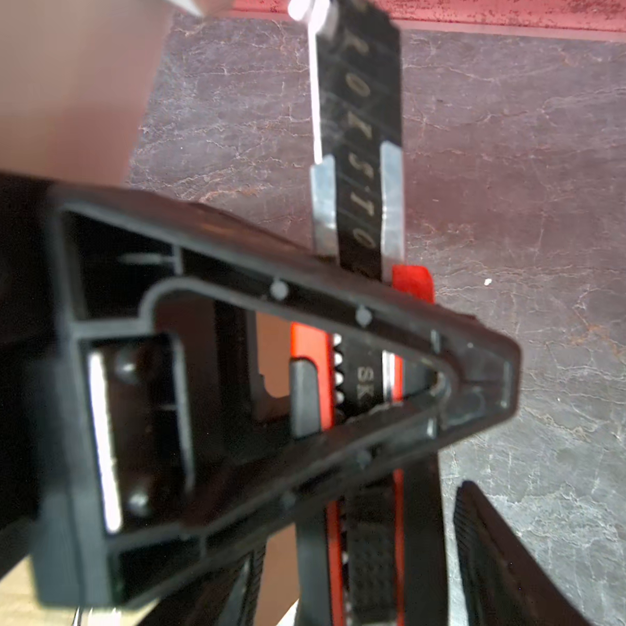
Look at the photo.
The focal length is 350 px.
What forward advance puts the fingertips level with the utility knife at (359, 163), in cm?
2.4cm
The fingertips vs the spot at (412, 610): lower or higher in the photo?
higher
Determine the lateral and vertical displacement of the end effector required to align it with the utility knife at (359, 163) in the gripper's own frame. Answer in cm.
right 0.2cm, up 7.8cm
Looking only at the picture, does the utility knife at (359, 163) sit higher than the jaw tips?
yes
